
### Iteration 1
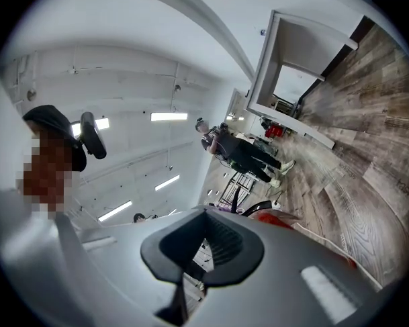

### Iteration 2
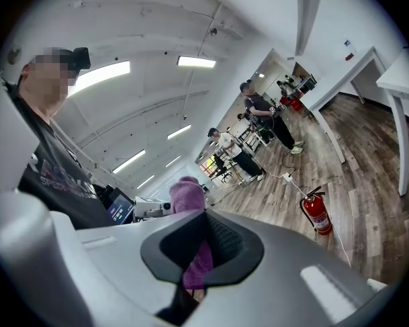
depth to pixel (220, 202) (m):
2.8
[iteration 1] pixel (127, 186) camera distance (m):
3.2
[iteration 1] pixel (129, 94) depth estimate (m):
1.7
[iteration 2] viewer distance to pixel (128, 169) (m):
4.3
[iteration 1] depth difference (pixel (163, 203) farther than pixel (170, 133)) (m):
2.5
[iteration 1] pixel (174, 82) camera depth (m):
2.1
